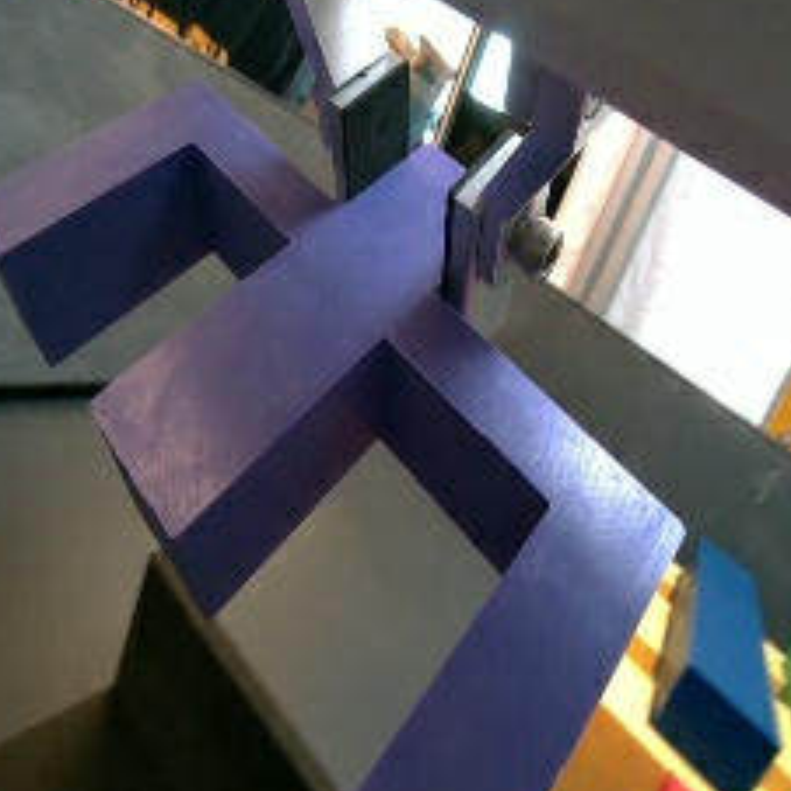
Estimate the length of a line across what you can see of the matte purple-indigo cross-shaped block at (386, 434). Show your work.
True span ≈ 9.7 cm
Edges: (175, 566), (505, 361)
Apparent span = √((505 - 175)² + (566 - 361)²) = 388 px
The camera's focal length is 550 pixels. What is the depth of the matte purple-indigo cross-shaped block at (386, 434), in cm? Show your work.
Depth = focal length · true span / apparent span = 550 · 9.7 / 388 = 13.8 cm
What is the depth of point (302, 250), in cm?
17.4
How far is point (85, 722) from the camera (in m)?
0.169
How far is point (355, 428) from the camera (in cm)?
16.8
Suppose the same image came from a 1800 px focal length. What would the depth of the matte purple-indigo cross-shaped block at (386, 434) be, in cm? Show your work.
Depth = focal length · true span / apparent span = 1800 · 9.7 / 388 = 45.0 cm
